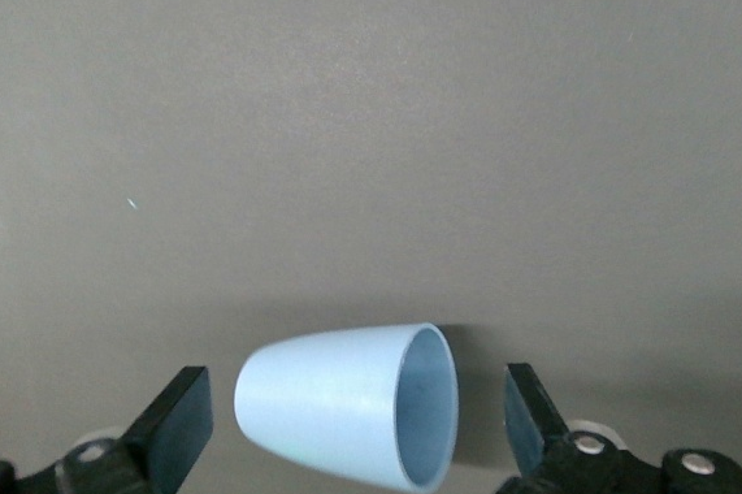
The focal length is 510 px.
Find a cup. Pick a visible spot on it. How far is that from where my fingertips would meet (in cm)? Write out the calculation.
Where the fingertips would meet: pixel (359, 397), depth ≈ 16.4 cm
Cup: pixel (354, 403), depth ≈ 22.3 cm
Forward = object depth - fingertip depth = 22.3 - 16.4 = 5.9 cm
Right of the fingertips ≈ -0.6 cm
Down from the fingertips ≈ 2.5 cm
Straight-line distance = √(forward² + right² + down²) = √(5.9² + (-0.6)² + 2.5²) = 6.4 cm
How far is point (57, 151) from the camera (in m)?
0.39
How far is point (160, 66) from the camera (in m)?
0.34
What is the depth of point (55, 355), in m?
0.40
